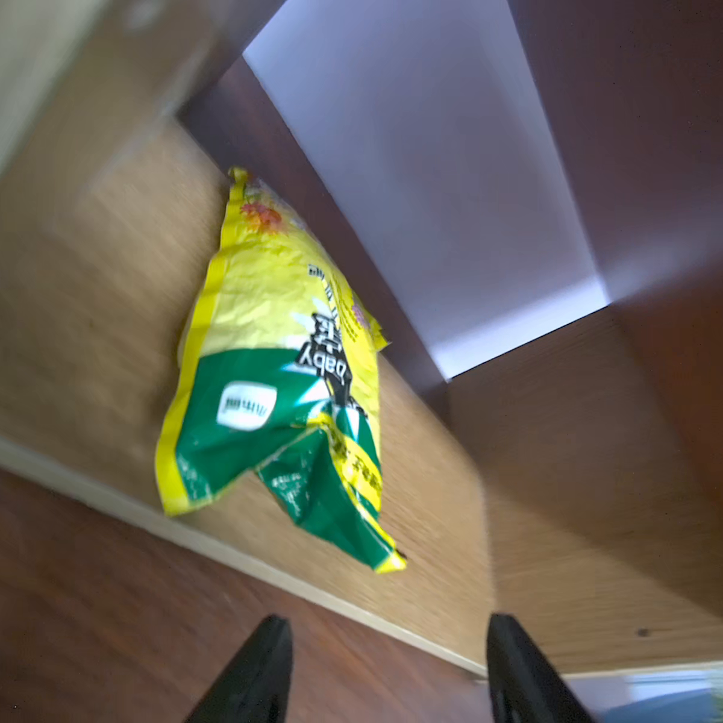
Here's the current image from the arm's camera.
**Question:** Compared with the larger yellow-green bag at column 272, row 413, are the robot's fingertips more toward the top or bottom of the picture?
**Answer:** Bottom.

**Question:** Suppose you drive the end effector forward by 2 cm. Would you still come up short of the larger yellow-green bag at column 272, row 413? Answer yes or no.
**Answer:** Yes.

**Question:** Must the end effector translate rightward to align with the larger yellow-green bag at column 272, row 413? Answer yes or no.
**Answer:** No.

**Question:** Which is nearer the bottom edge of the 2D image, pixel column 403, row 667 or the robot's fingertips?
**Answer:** Pixel column 403, row 667.

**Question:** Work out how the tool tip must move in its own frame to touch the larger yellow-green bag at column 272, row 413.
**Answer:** Left by 3.2 cm, then up by 2.7 cm, then forward by 4.0 cm.

